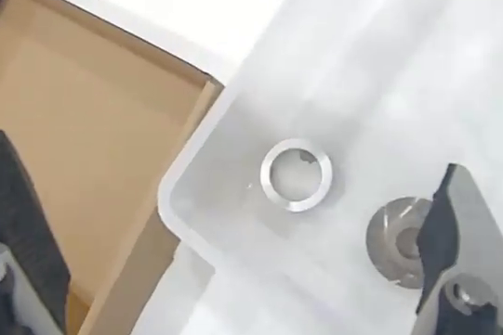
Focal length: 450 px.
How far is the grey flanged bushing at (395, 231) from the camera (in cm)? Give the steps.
Physical span ≈ 5.1 cm
Opposite edges: (390, 281), (400, 197)
Apparent span = √((400 - 390)² + (281 - 197)²) = 85 px
Depth = focal length · physical span / apparent span = 450 · 5.1 / 85 = 27.0 cm
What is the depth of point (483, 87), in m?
0.276
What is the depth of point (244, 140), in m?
0.293
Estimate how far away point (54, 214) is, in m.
0.374
